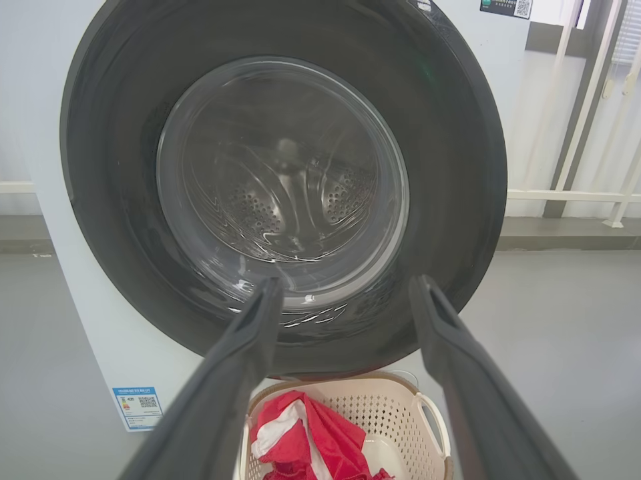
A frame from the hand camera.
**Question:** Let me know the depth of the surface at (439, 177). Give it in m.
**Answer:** 0.328 meters

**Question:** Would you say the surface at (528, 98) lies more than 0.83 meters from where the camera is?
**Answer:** yes

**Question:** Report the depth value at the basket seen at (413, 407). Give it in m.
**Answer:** 0.526 meters

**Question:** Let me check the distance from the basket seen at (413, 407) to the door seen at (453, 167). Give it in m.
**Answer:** 0.408 meters

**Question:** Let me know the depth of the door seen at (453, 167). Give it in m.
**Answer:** 0.313 meters

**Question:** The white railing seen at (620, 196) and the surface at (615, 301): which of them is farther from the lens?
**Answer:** the white railing seen at (620, 196)

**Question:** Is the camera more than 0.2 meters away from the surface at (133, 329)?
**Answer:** yes

